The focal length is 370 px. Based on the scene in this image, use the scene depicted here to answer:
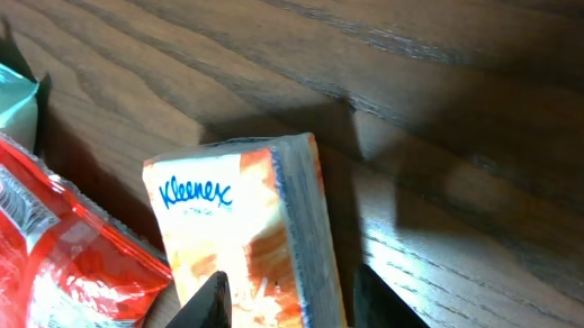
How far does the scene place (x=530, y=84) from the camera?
8.5 centimetres

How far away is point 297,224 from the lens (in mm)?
98

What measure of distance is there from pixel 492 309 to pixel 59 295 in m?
0.162

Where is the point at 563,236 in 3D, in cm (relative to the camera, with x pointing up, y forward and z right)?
(-1.8, 8.9, 6.6)

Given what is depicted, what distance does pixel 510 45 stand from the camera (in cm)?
8.5

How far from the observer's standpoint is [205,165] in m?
0.099

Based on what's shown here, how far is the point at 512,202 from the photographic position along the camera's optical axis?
0.093m

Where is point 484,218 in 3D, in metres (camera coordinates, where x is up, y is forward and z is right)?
(-0.014, 0.097, 0.050)

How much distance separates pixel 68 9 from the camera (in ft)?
0.503

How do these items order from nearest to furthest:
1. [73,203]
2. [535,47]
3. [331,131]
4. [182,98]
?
[535,47], [331,131], [182,98], [73,203]

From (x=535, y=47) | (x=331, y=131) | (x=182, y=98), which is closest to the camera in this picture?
(x=535, y=47)

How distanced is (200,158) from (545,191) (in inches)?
3.45

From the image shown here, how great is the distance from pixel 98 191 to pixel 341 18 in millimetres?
140

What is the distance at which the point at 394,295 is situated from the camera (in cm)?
7.6

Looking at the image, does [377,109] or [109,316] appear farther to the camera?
[109,316]

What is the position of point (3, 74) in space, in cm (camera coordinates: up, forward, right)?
(4.3, 17.2, -14.0)

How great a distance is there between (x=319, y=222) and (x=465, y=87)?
2.13 inches

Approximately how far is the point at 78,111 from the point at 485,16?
0.166 m

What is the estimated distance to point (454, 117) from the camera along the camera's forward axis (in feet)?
0.309

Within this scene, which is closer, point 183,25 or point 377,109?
point 377,109

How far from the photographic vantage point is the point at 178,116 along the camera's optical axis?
138 millimetres

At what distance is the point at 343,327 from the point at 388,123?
68mm

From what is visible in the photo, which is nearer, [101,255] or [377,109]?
[377,109]
